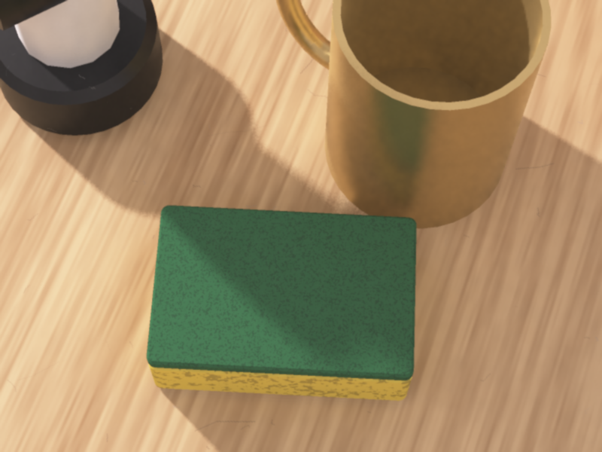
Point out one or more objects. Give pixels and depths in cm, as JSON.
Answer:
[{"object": "sponge", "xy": [284, 303], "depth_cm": 49.1}]

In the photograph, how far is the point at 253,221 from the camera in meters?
0.50

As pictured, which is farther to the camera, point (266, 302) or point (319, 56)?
point (319, 56)

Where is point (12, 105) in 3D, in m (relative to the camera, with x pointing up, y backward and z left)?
(0.051, -0.551, 0.122)

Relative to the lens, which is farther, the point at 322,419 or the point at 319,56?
the point at 319,56

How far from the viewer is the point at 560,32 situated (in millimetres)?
578

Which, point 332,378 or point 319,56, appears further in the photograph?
point 319,56

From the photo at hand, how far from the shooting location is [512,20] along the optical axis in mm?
498

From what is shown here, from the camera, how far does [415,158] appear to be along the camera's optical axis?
0.48 meters

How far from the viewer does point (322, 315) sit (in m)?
0.49

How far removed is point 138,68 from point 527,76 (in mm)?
167

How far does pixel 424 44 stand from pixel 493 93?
106 millimetres

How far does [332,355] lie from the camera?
0.48 m

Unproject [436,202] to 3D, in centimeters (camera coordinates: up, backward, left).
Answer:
(0.9, -51.7, -5.4)

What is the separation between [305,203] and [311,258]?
0.05 metres

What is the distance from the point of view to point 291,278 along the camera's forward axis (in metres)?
0.49

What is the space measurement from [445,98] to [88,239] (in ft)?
0.53

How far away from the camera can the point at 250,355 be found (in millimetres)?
483
